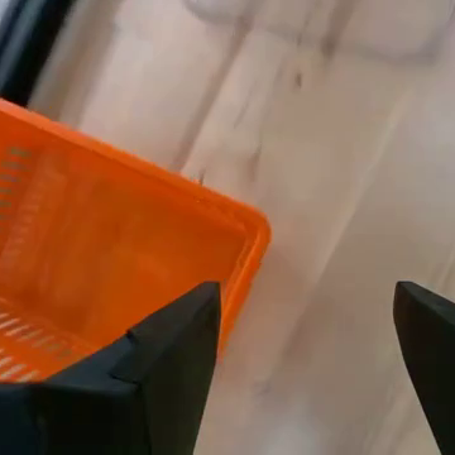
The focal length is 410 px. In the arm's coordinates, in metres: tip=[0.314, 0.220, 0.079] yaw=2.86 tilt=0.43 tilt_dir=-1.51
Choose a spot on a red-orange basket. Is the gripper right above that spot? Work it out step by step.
Red-orange basket: at (44, 238)
Going straight down, the gripper lands at: (327, 279)
Gap right in the image ≈ -0.154 m
Gap up in the image ≈ 0.021 m
Image right, in the arm's axes = (cos(yaw), sin(yaw)) = (cos(2.86), sin(2.86)) = (-0.961, 0.278)
Image up, in the arm's axes = (-sin(yaw), cos(yaw)) = (-0.278, -0.961)
Move = gap right · image right + gap up · image up = -0.154 · (-0.961, 0.278) + 0.021 · (-0.278, -0.961) = (0.142, -0.063) m
Goal = tip + move = (0.314, 0.220) + (0.142, -0.063) = (0.456, 0.157) m
Distance to move = √(0.142² + (-0.063)²) = 0.155 m
Lined up (within 0.02 m)? 0.155 ≥ 0.02, so no
